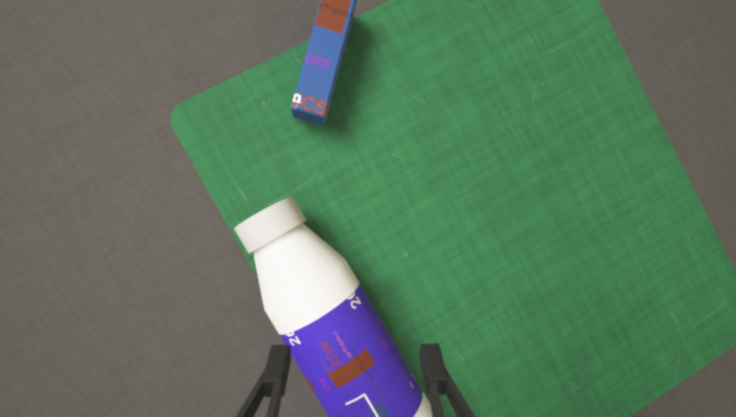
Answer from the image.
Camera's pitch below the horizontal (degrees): 83 deg
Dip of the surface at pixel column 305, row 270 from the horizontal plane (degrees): 23 deg
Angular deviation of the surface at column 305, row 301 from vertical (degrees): 86 deg
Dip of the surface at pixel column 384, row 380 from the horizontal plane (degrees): 28 deg
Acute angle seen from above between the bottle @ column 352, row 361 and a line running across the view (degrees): 60 deg
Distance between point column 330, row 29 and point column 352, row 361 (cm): 15.2 centimetres
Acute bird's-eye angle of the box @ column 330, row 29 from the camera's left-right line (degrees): 75 deg
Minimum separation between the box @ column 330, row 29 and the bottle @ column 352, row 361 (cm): 4.0 centimetres
